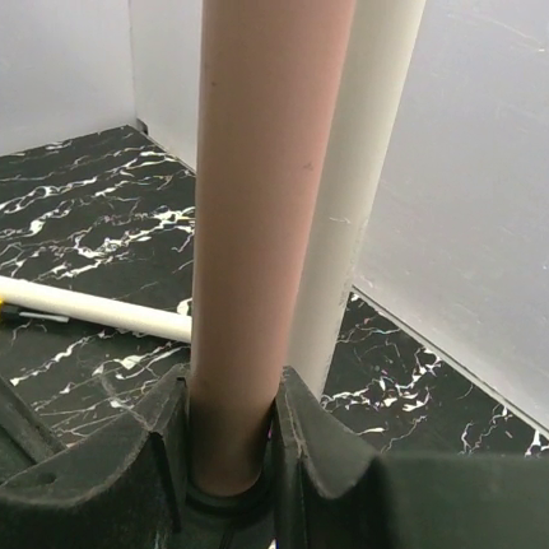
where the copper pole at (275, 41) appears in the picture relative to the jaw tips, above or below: above
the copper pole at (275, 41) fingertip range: 3.7 inches
